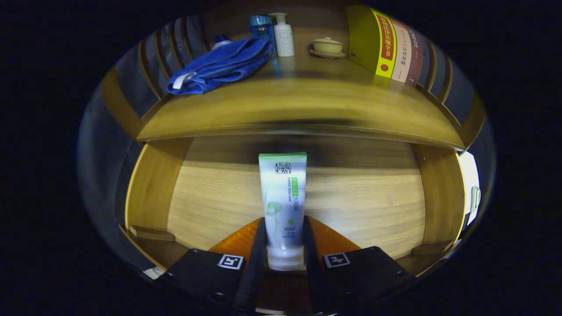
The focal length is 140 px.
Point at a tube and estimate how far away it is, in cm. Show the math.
Pixel: (283, 206)
Endpoints: (264, 212), (304, 211)
Size in the image = √((304 − 264)² + (212 − 211)²) = 40 px
Actual size ≈ 3.3 cm
Depth = focal length × actual size ÷ size in the image = 140 × 3.3 ÷ 40 = 11.6 cm
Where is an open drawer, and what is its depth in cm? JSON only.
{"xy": [210, 202], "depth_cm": 22.3}
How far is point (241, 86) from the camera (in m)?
0.169
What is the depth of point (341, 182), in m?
0.219
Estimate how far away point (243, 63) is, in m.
0.153
